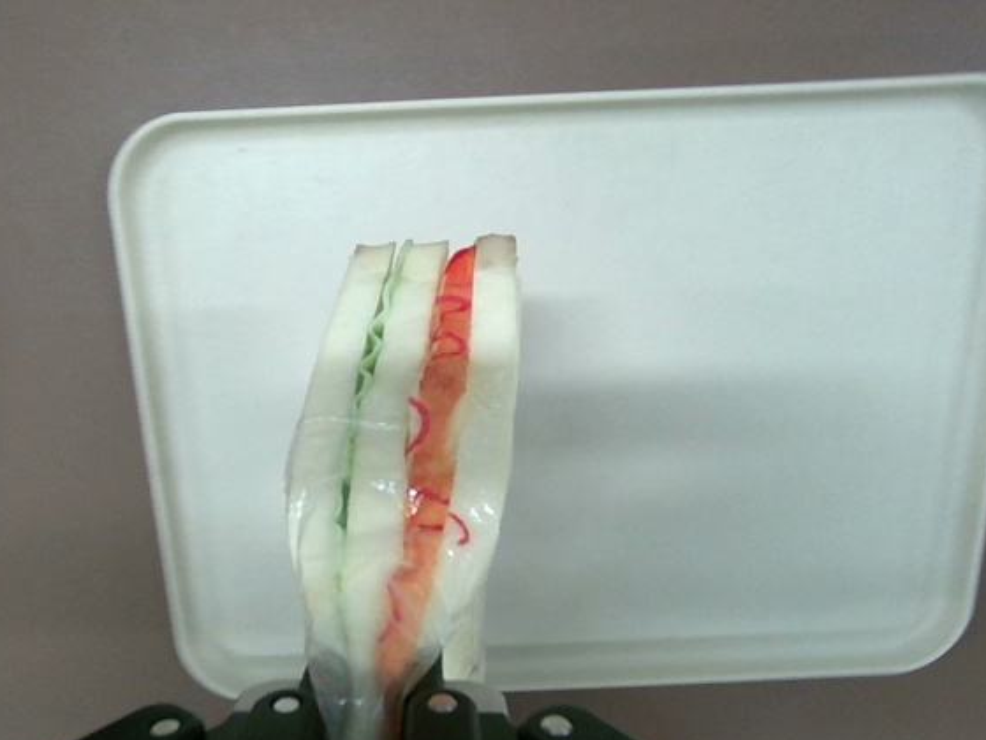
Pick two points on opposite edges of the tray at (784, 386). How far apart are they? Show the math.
Physical span ~ 27.0 cm
Opposite edges: (549, 95), (576, 688)
Span in pixels = sqrt((576 - 549)**2 + (688 - 95)**2) = 594 px
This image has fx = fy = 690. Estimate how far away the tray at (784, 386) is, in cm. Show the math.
Depth = focal length * physical span / span in pixels = 690 * 27.0 / 594 = 31.4 cm
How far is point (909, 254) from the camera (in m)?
0.291
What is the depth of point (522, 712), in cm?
34.5
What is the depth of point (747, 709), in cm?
34.5
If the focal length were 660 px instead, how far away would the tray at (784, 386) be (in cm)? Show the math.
Depth = focal length * physical span / span in pixels = 660 * 27.0 / 594 = 30.0 cm
